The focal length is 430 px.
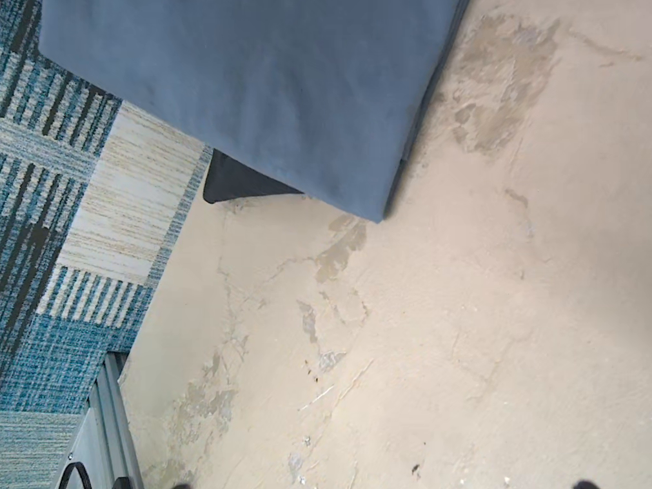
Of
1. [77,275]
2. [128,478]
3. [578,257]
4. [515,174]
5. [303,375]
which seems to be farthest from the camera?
[77,275]

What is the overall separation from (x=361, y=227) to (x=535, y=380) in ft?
0.53

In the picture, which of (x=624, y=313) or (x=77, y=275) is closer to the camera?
(x=624, y=313)

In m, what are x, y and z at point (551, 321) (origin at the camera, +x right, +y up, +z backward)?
(0.105, -0.034, -0.188)

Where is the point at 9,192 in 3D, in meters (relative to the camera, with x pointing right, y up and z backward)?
(-0.368, 0.056, -0.570)

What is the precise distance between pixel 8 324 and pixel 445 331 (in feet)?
2.00

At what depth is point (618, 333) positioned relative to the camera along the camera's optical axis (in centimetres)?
16.5

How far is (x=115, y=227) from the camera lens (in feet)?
2.09

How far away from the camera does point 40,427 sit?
0.68 m

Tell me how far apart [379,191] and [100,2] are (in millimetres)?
195

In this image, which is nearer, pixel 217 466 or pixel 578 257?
pixel 578 257

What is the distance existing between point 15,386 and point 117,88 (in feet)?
1.74

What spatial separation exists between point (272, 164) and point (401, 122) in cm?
9.0

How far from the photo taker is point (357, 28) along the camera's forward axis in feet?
0.94

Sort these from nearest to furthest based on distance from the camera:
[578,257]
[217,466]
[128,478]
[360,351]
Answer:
1. [578,257]
2. [360,351]
3. [217,466]
4. [128,478]

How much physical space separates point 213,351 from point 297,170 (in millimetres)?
215

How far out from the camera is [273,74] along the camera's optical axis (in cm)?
29.1

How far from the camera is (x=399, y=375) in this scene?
9.86 inches

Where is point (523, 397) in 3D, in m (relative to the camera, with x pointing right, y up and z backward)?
(0.093, -0.067, -0.189)

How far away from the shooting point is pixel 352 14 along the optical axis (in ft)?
0.94

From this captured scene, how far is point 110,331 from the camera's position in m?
0.68

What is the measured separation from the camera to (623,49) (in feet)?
0.64
